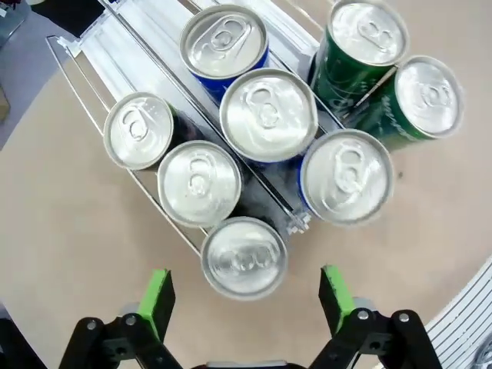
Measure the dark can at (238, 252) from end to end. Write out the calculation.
Real span ≈ 5.2 cm
Endpoints: (218, 225), (270, 293)
Span in pixels = √((270 − 218)² + (293 − 225)²) = 86 px
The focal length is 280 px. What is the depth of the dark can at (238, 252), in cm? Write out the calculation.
Depth = focal length × real span / span in pixels = 280 × 5.2 / 86 = 16.9 cm
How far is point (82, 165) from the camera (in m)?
0.30
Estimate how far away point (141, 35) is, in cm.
28.8
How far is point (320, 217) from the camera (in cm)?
14.1
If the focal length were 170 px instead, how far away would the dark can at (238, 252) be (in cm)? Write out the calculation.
Depth = focal length × real span / span in pixels = 170 × 5.2 / 86 = 10.3 cm
